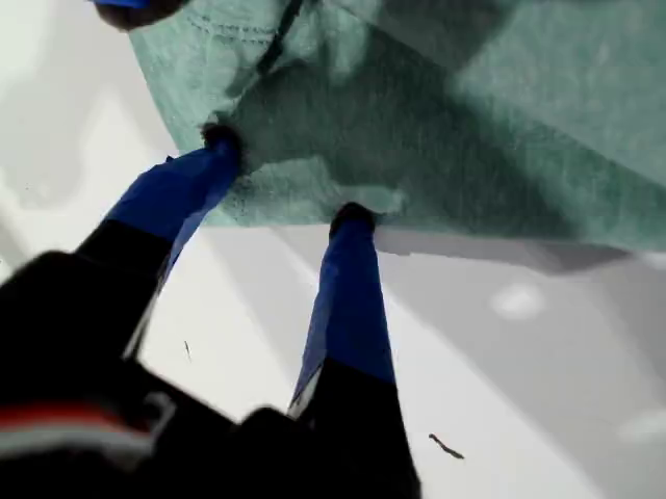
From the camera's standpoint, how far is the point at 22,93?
21.0cm

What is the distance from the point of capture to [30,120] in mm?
217

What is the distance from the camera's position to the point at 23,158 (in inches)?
9.19

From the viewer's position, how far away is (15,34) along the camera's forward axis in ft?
0.635
